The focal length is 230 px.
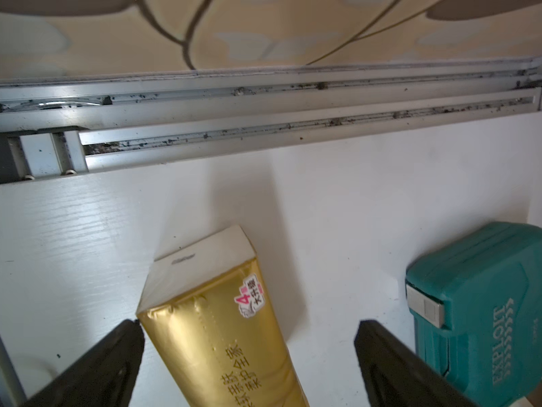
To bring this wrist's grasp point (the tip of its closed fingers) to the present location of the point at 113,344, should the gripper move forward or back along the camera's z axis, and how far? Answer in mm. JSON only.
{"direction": "back", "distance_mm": 22}

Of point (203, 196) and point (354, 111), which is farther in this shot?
point (354, 111)

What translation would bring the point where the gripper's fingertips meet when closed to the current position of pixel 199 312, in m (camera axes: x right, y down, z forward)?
(-0.038, 0.016, 0.047)

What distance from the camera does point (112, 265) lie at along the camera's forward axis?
183 millimetres

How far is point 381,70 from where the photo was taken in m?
0.292

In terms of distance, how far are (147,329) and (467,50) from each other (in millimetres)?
403

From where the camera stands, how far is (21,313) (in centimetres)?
16.4

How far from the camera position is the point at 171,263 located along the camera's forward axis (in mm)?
180

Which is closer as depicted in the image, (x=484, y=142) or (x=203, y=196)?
(x=203, y=196)

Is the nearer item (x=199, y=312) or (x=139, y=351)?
(x=139, y=351)

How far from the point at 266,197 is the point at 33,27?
0.188 meters

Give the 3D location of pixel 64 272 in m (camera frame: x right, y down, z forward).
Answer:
(-0.170, 0.053, 0.171)

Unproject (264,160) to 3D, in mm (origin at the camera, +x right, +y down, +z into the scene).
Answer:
(-8, -38, 216)

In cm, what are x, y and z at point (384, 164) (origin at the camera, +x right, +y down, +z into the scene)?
(12.6, -4.1, 26.8)

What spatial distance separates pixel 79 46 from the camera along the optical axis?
0.137 m

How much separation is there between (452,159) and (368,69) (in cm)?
14.8

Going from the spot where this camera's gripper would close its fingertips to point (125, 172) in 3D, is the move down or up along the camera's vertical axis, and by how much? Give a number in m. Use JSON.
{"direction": "up", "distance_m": 0.074}

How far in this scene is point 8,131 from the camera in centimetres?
16.7

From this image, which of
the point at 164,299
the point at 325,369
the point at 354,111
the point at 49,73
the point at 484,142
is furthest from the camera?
the point at 484,142

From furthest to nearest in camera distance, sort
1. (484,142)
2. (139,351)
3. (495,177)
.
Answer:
(495,177), (484,142), (139,351)

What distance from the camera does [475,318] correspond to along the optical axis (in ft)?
0.948

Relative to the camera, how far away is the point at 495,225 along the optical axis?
0.345 meters

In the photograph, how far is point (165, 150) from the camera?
0.196 metres

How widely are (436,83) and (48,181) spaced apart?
17.30 inches

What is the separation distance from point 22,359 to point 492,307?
487 millimetres

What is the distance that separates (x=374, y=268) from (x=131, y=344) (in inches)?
10.96

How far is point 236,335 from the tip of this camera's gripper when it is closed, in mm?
71
